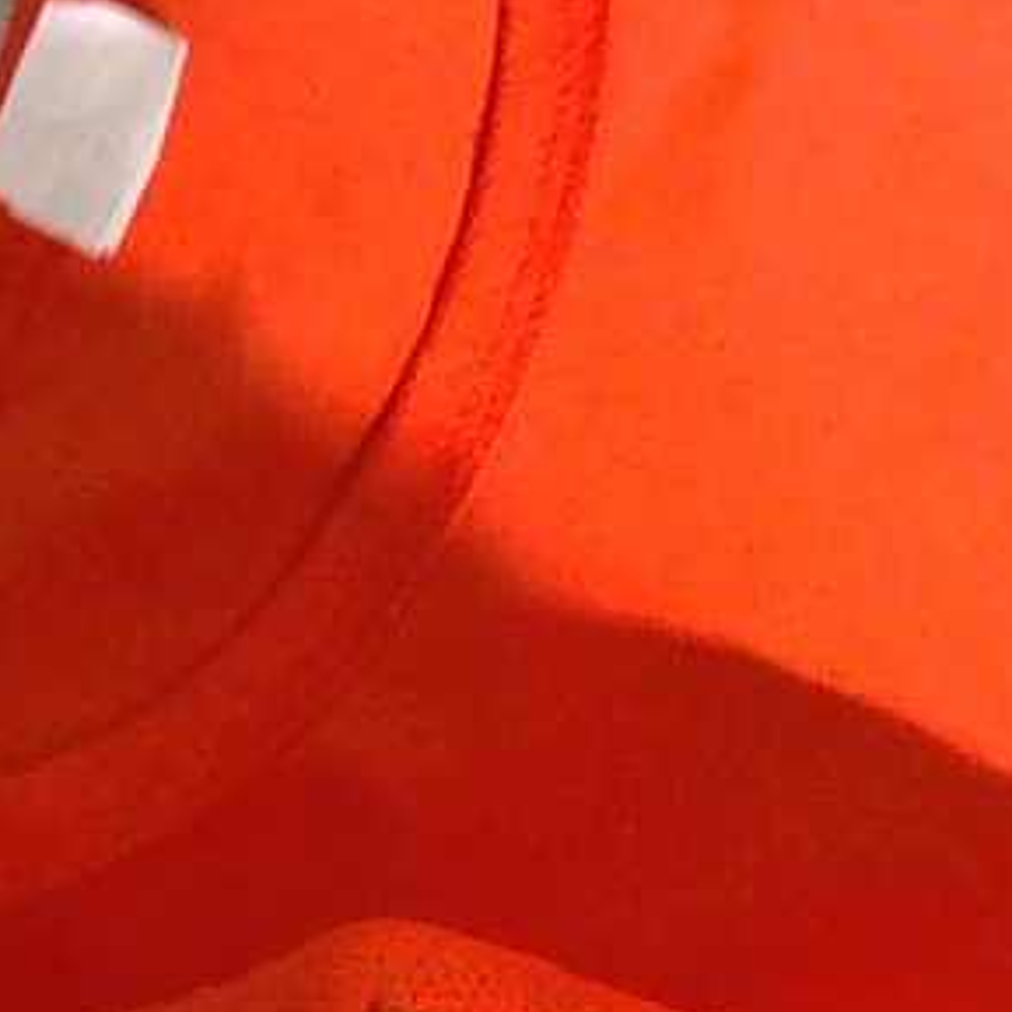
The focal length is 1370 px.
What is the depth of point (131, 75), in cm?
16.2
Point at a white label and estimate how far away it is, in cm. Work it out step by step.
Location: (68, 159)
Opposite edges: (39, 225), (131, 9)
Span in pixels = √((131 − 39)² + (225 − 9)²) = 235 px
Physical span ≈ 2.8 cm
Distance = focal length × physical span / span in pixels = 1370 × 2.8 / 235 = 16.3 cm
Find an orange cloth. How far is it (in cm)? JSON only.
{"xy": [698, 520], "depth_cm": 20.0}
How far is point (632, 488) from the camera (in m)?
0.196
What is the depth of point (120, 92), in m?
0.161
